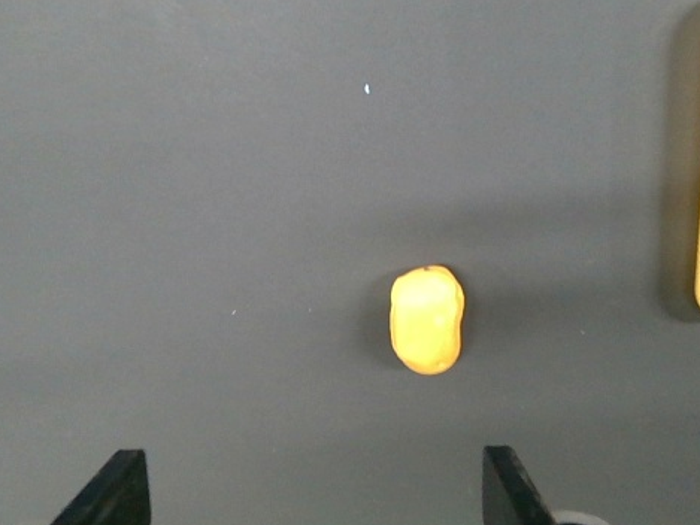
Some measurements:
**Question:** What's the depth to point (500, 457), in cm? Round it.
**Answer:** 14 centimeters

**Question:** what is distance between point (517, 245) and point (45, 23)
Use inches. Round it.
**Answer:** 16 inches

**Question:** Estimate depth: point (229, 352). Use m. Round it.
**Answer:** 0.52 meters

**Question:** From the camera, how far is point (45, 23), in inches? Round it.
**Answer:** 17 inches

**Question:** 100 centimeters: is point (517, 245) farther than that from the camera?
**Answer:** no

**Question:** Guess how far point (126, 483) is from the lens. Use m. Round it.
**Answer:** 0.14 meters

